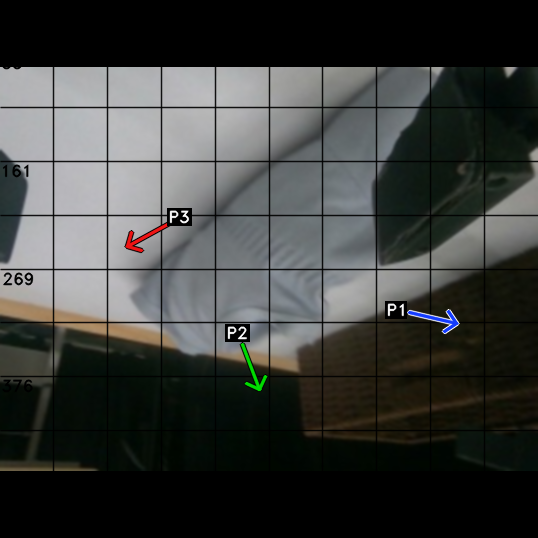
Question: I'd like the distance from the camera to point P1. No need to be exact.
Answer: 39 centimeters

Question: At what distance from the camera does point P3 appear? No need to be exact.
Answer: 31 centimeters

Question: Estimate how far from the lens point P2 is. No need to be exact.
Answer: 185 centimeters

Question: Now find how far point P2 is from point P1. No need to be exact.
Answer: 158 centimeters

